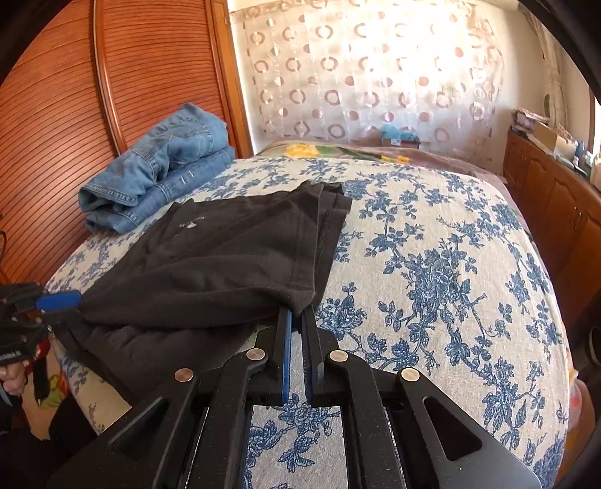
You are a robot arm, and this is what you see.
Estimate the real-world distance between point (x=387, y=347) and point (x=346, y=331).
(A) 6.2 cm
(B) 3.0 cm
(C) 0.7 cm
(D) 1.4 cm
(B) 3.0 cm
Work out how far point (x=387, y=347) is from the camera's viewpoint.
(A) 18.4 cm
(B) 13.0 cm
(B) 13.0 cm
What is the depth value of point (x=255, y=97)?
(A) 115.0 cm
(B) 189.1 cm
(B) 189.1 cm
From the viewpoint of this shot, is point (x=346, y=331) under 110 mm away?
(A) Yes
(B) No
(B) No
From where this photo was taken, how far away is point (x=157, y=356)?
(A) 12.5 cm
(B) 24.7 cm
(A) 12.5 cm
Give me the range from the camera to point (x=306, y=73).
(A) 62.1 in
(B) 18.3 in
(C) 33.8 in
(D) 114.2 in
(A) 62.1 in
